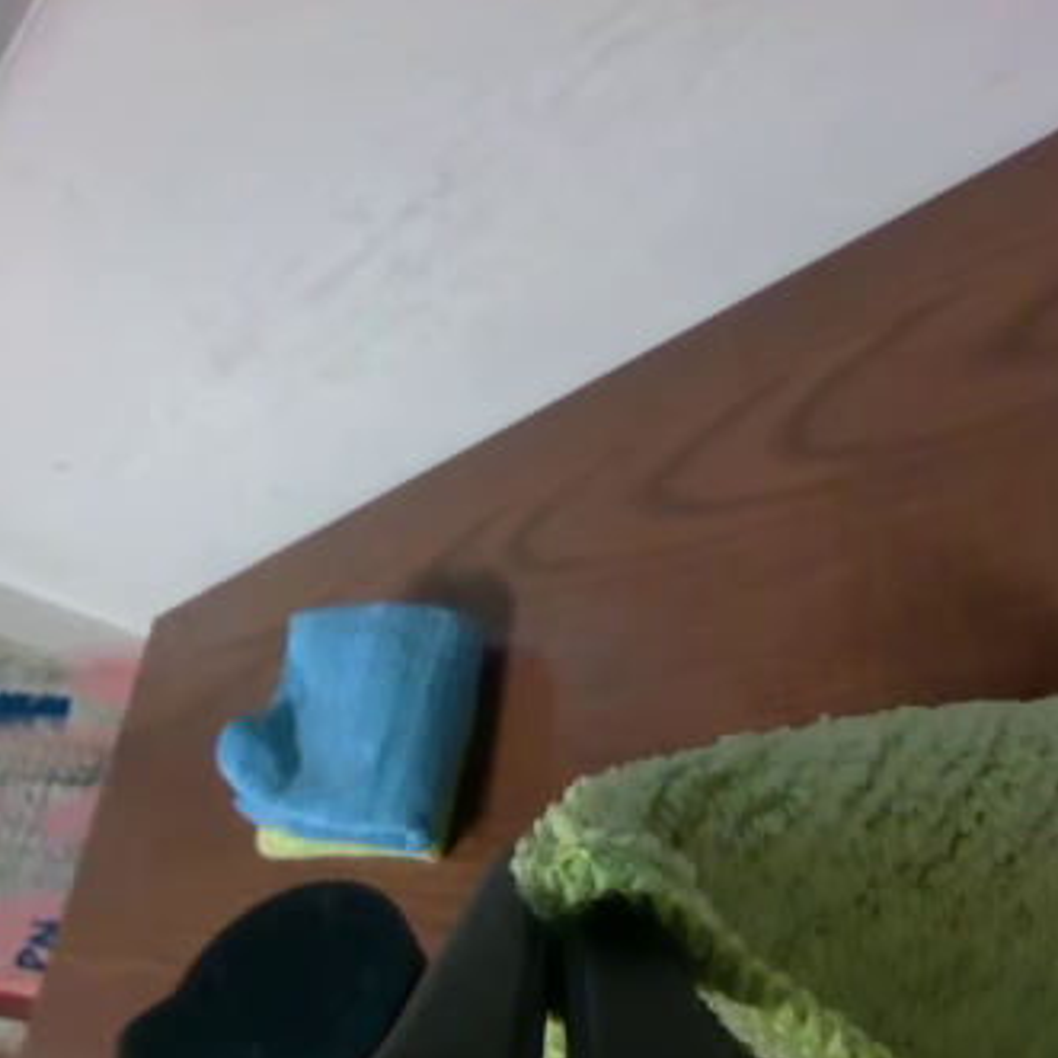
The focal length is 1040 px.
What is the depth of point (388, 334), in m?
0.701
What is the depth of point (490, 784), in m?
0.571
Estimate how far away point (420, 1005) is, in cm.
6.4
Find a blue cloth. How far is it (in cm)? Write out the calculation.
Location: (343, 762)
Endpoints: (325, 837), (368, 605)
Size in the image = sqrt((368 - 325)**2 + (837 - 605)**2) = 236 px
Real size ~ 13.2 cm
Depth = focal length * real size / size in the image = 1040 * 13.2 / 236 = 58.2 cm
